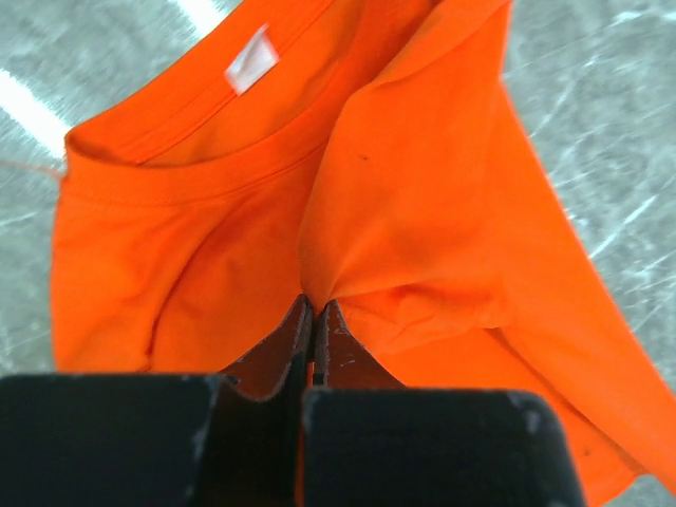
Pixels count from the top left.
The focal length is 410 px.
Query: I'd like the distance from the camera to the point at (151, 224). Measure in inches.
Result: The camera is separated from the point at (151, 224) by 8 in.
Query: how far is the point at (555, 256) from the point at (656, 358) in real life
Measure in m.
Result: The point at (555, 256) lies at a distance from the point at (656, 358) of about 0.23 m.
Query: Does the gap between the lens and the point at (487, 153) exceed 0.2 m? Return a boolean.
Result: true
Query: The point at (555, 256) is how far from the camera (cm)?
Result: The point at (555, 256) is at a depth of 27 cm.
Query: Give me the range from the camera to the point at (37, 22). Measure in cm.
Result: The point at (37, 22) appears at a camera distance of 18 cm.
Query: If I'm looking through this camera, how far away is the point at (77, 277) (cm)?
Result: The point at (77, 277) sits 21 cm from the camera.
